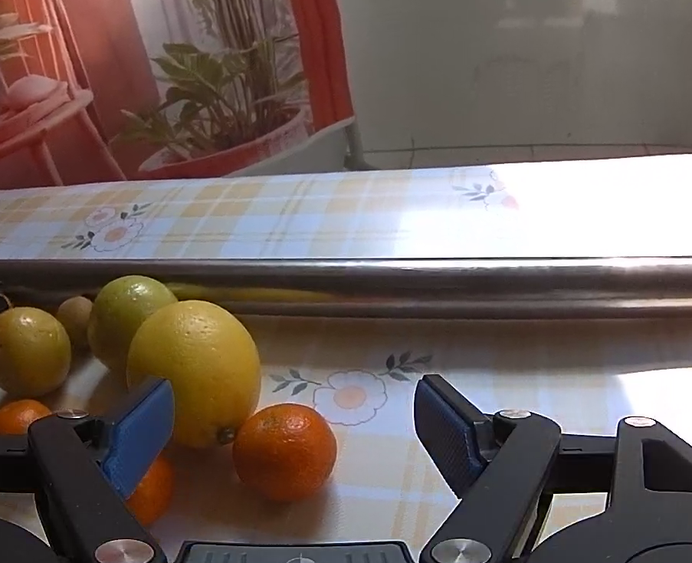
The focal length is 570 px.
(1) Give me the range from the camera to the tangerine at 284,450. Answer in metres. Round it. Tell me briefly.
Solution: Looking through the camera, the tangerine at 284,450 is about 0.19 metres away.
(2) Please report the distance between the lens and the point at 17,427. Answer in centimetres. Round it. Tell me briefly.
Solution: The distance from the camera to the point at 17,427 is 21 centimetres.
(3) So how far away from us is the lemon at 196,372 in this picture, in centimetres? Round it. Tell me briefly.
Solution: The estimated depth of the lemon at 196,372 from the camera is 20 centimetres.
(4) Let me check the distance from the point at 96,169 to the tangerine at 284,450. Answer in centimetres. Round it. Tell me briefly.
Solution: As the crow flies, the point at 96,169 to the tangerine at 284,450 is 86 centimetres.
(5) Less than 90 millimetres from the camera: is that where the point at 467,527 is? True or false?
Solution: true
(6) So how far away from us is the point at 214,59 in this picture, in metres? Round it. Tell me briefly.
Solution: The estimated depth of the point at 214,59 from the camera is 0.93 metres.
